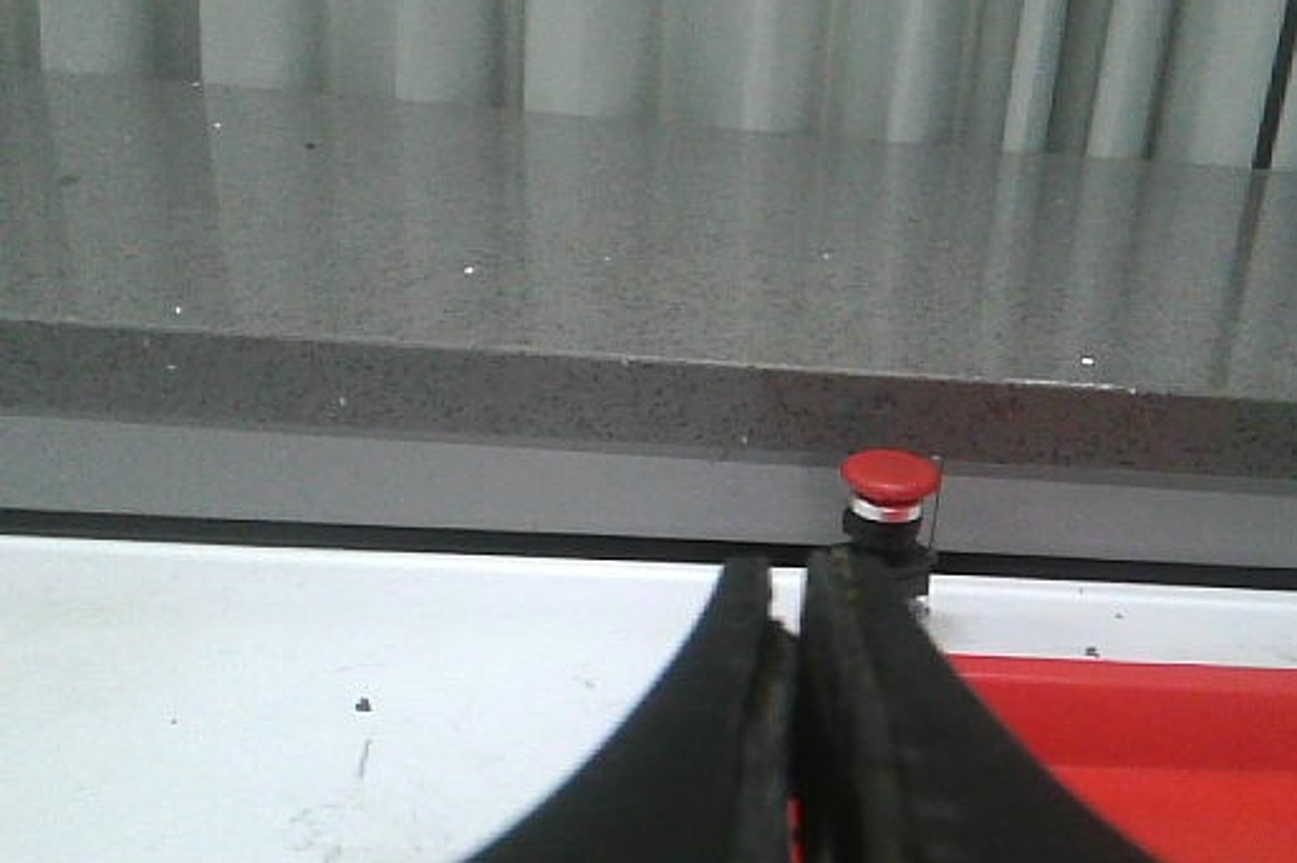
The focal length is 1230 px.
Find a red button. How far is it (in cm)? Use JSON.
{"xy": [889, 478], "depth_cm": 46.9}
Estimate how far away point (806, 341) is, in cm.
55.5
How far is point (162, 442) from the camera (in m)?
0.522
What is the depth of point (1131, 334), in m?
0.606
